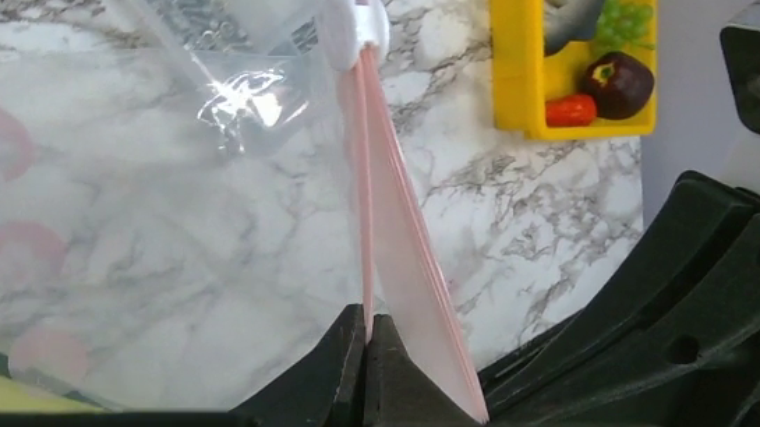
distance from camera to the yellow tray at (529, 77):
50cm
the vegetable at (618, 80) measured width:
7cm
